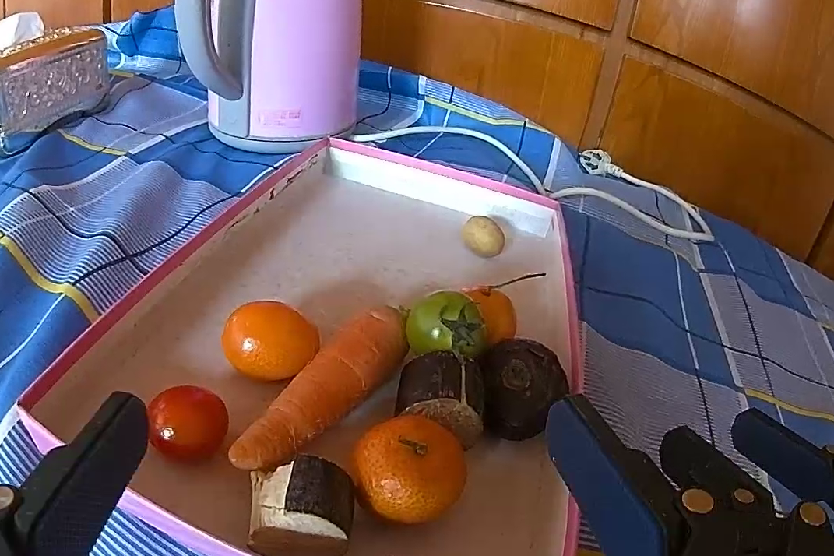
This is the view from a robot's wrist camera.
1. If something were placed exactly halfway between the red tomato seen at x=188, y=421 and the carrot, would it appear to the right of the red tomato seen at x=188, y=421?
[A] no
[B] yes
B
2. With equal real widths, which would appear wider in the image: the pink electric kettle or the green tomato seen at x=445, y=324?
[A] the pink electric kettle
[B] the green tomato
B
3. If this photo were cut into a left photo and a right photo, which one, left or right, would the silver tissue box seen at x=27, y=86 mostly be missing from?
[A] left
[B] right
B
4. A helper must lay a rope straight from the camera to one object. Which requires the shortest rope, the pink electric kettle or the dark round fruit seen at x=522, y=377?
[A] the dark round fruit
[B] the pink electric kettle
A
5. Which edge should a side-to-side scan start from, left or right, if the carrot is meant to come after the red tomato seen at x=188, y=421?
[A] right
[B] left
B
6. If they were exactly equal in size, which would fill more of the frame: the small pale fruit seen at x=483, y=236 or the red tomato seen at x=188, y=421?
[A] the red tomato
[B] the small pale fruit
A
